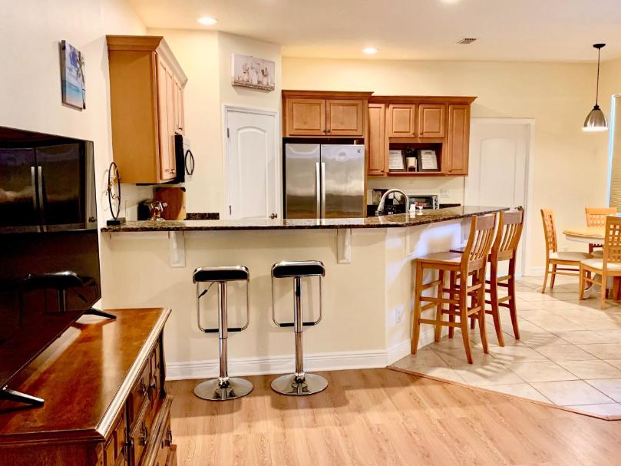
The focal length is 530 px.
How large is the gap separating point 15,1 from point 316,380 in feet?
8.56

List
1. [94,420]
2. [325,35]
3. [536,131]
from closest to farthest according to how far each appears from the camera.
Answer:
[94,420] < [325,35] < [536,131]

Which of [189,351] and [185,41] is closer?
[189,351]

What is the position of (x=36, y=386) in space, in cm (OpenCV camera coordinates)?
(-78, 44, 154)

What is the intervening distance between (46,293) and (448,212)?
11.2 ft

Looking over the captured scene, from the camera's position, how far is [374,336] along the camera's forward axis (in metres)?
3.70

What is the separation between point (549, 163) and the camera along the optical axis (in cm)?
678

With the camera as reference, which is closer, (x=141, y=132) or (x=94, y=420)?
(x=94, y=420)

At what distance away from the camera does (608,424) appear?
284cm

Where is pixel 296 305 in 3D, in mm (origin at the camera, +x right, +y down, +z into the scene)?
(-85, 458, 3317)

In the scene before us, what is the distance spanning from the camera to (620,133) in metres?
6.39

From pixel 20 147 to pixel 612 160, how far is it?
691 centimetres

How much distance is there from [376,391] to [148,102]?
234 cm

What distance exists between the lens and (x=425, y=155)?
653cm

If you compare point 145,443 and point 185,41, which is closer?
point 145,443

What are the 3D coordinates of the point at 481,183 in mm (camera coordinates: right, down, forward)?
(2240, -653, 6789)

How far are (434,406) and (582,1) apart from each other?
131 inches

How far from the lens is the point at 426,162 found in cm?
652

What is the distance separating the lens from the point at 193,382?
3.51 metres

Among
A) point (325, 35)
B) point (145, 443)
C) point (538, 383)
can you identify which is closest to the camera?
point (145, 443)

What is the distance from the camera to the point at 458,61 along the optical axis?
21.5 ft

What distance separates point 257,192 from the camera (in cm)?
563

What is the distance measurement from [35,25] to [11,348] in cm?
155
